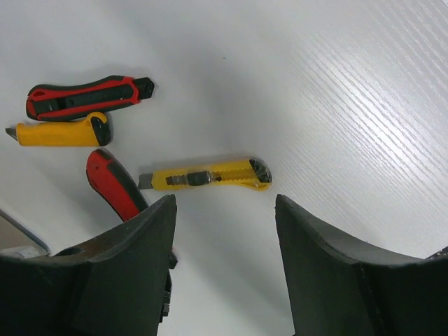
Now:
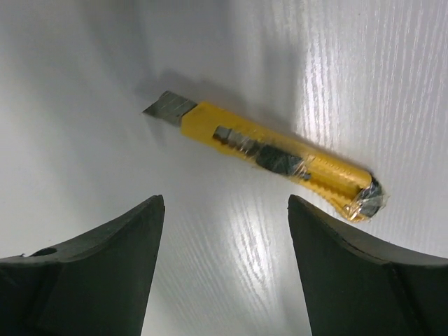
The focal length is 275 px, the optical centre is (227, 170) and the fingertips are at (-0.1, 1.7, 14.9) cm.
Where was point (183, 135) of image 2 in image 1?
[156, 190]
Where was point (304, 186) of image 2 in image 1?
[222, 184]
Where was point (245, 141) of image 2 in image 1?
[178, 178]
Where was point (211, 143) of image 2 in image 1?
[169, 188]
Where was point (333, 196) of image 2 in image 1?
[240, 181]
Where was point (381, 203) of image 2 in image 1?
[266, 170]
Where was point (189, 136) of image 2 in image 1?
[159, 190]
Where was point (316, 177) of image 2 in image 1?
[222, 176]
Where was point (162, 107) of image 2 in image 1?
[142, 183]
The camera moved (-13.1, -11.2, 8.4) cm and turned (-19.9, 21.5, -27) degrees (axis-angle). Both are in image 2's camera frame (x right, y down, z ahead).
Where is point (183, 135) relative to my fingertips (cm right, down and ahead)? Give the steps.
Same point in image 1: (156, 190)
Lens distortion: small
Corrected for the turn = (156, 190) rotated by (19.9, -21.5, 27) degrees = (45, 15)
Parallax in x = 45 - 183 = -138 px
Pixels from centre = 45 - 227 = -182 px
Depth = (focal length * move right - pixels from centre * move ahead) / parallax = (275 * (-13.1) - (-182) * 8.4) / (-138) = (-3602.5 - (-1528.8)) / (-138) = -2073.7 / (-138) = 15.0 cm
Right of the camera = (x - centre x) * depth / focal length = (183 - 227) * 15.0 / 275 = -2.4 cm
Down from the camera = (y - centre y) * depth / focal length = (135 - 170) * 15.0 / 275 = -1.9 cm
From the fingertips = (right, down, depth) - fingertips = (-2.4, -1.9, 15.0) - (-0.1, 1.7, 14.9) = (-2.3, -3.6, 0.1) cm
Would the fingertips close on that exact spot? no
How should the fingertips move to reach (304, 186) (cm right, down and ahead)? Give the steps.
Same point in image 1: (222, 184)
Lens distortion: small
Corrected for the turn = (222, 184) rotated by (19.9, -21.5, 27) degrees = (131, 54)
Parallax in x = 131 - 304 = -173 px
Pixels from centre = 131 - 227 = -96 px
Depth = (focal length * move right - pixels from centre * move ahead) / parallax = (275 * (-13.1) - (-96) * 8.4) / (-173) = (-3602.5 - (-806.4)) / (-173) = -2796.1 / (-173) = 16.2 cm
Right of the camera = (x - centre x) * depth / focal length = (304 - 227) * 16.2 / 275 = 4.5 cm
Down from the camera = (y - centre y) * depth / focal length = (186 - 170) * 16.2 / 275 = 0.9 cm
From the fingertips = (right, down, depth) - fingertips = (4.5, 0.9, 16.2) - (-0.1, 1.7, 14.9) = (4.6, -0.8, 1.3) cm
Would the fingertips close on that exact spot? maybe
